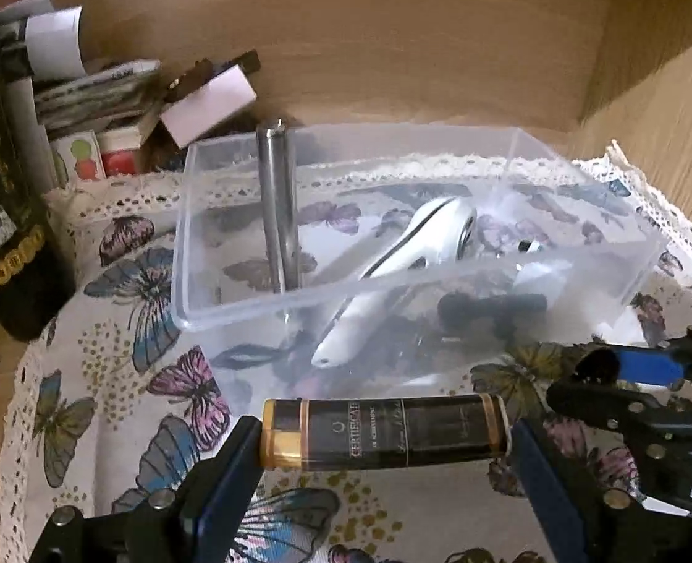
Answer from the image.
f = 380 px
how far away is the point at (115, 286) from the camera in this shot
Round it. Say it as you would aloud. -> Twenty-one centimetres.
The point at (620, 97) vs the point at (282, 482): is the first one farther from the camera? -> Yes.
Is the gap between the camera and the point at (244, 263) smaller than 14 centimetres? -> No.
